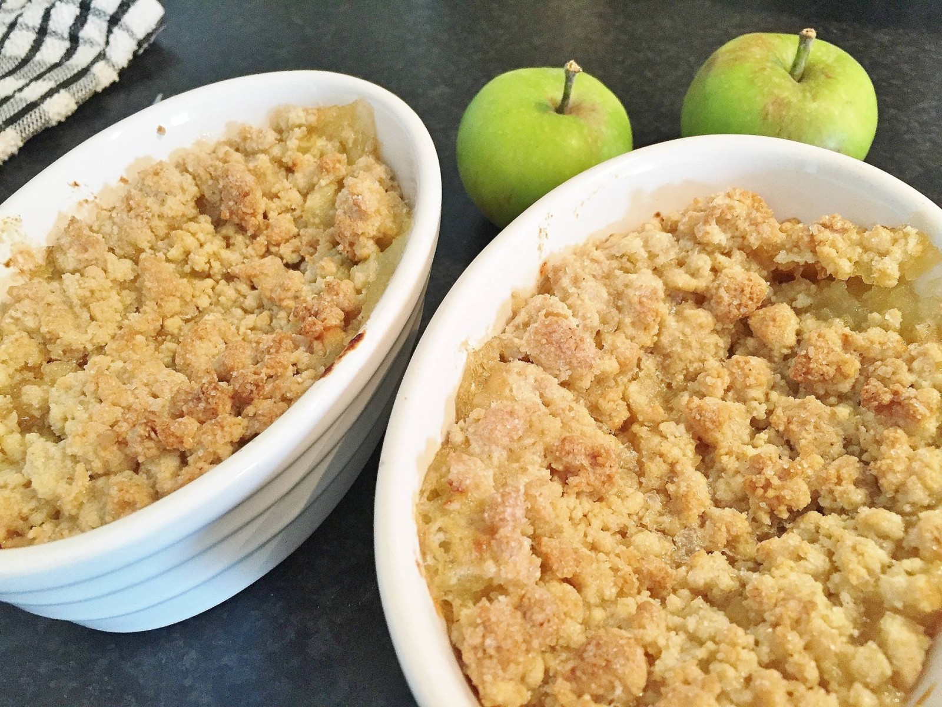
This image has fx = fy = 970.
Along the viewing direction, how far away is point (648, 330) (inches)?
About 12.3 inches
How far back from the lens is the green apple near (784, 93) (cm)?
About 38.4 centimeters
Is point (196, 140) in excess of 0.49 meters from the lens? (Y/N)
N
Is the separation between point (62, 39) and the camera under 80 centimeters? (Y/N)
Y
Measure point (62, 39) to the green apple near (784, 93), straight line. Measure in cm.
About 34.8 centimeters
